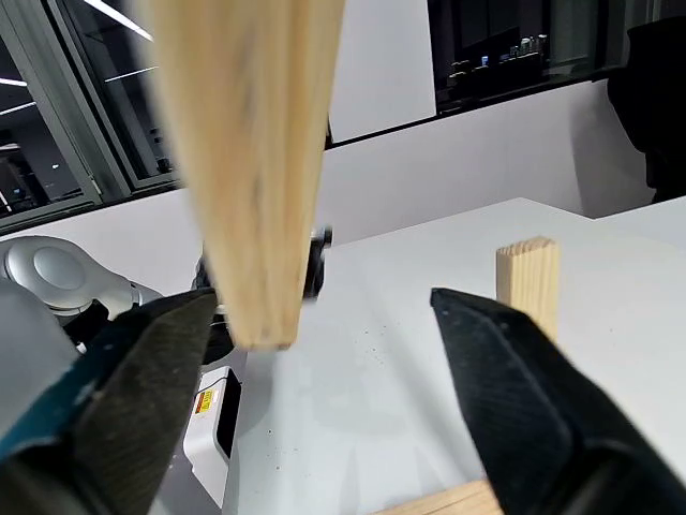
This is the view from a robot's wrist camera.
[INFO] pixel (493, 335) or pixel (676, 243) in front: pixel (493, 335)
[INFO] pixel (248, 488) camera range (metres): 0.357
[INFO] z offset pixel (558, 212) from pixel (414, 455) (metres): 0.406
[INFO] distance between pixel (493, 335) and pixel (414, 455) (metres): 0.333
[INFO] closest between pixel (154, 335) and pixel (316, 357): pixel (154, 335)
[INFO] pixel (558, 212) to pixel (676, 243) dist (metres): 0.236
